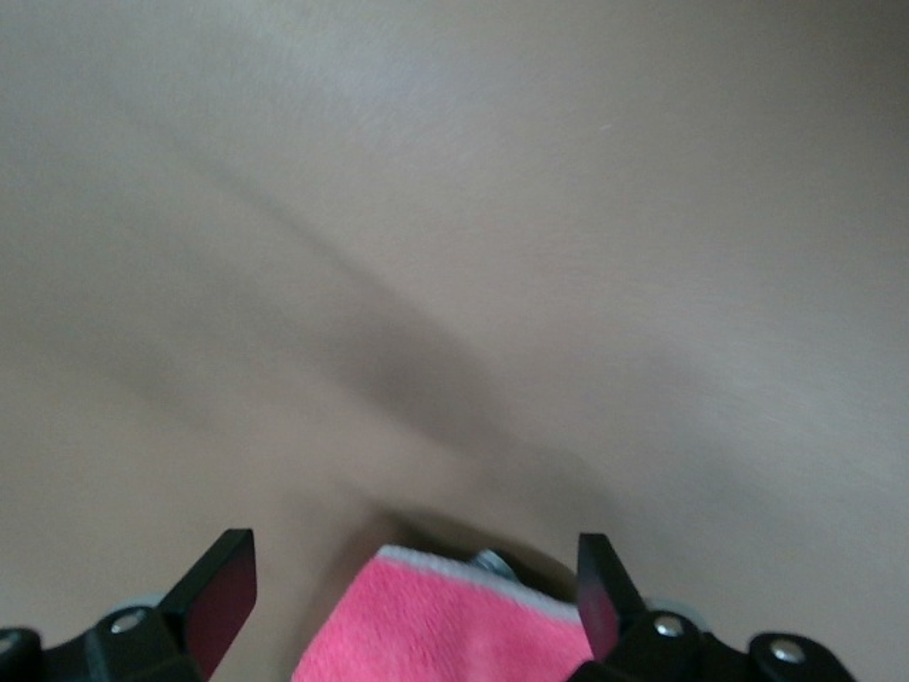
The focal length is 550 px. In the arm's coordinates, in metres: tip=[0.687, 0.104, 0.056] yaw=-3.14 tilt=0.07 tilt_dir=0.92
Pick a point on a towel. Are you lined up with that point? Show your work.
Towel: at (421, 617)
Where the gripper would land: (435, 466)
Offset right in the image ~ -0.004 m
Offset up in the image ~ -0.044 m
Image right, in the arm's axes = (cos(yaw), sin(yaw)) = (cos(-3.14), sin(-3.14)) = (-1.000, -0.002)
Image up, in the arm's axes = (-sin(yaw), cos(yaw)) = (0.002, -1.000)
Move = offset right * image right + offset up * image up = -0.004 * (-1.000, -0.002) + (-0.044) * (0.002, -1.000) = (0.004, 0.044) m
Goal = tip + move = (0.687, 0.104) + (0.004, 0.044) = (0.691, 0.148) m
Length of the move = sqrt(0.004**2 + 0.044**2) = 0.044 m
Lined up (within 0.02 m)? 0.044 >= 0.02, so no
